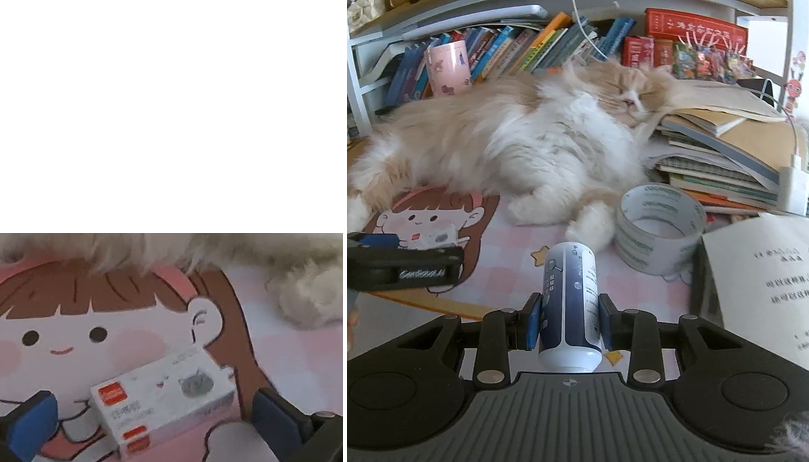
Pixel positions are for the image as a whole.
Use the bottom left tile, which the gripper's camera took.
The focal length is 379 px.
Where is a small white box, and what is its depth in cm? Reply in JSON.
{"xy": [163, 411], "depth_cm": 14.3}
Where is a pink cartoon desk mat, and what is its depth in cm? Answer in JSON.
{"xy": [307, 360], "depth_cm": 17.6}
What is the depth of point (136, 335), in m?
0.191
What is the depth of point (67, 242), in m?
0.221
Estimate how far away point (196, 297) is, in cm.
21.1
